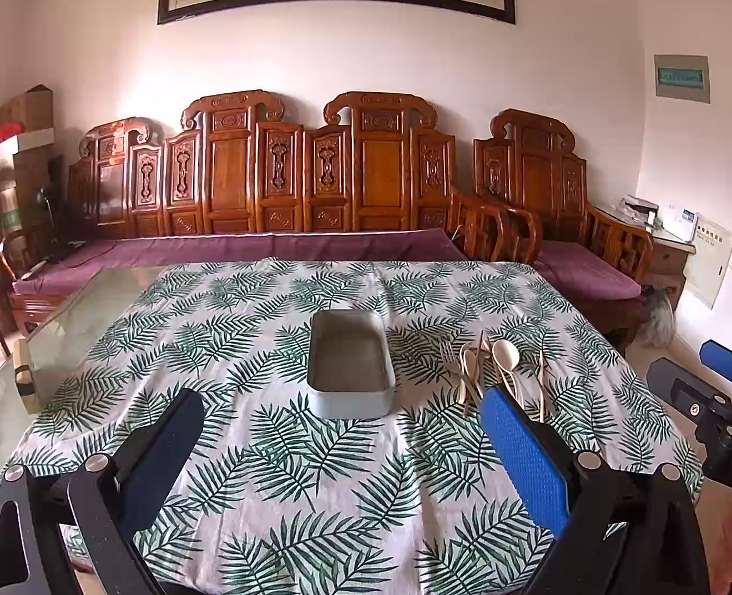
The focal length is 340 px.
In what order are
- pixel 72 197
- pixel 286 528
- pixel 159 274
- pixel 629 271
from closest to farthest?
1. pixel 286 528
2. pixel 159 274
3. pixel 629 271
4. pixel 72 197

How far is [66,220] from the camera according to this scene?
132.1 centimetres

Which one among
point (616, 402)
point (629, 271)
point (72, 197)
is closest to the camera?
point (616, 402)

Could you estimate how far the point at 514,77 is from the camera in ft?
4.460

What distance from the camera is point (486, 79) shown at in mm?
1368

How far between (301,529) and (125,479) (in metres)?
0.322

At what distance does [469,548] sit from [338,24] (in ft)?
5.969

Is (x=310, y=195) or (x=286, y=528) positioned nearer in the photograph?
(x=286, y=528)

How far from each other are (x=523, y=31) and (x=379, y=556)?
81.41 inches

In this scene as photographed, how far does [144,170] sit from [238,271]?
1.100m

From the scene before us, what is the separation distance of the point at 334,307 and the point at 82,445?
55.6cm

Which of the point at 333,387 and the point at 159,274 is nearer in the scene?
the point at 333,387

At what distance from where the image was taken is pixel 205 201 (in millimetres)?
1449

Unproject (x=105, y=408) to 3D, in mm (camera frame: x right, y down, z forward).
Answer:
(-415, 181, 409)

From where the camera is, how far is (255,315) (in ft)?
2.233

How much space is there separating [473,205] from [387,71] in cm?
76.9

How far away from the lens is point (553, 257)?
4.261 feet

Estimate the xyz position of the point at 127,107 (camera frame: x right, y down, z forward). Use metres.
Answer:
(-1.237, -1.008, 1.260)

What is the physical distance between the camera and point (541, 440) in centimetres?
8.3

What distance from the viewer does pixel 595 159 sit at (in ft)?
5.044

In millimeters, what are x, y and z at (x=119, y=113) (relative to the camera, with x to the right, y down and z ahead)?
(-1298, -988, 1266)

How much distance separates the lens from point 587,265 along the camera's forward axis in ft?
4.198

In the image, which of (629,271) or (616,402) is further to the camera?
(629,271)
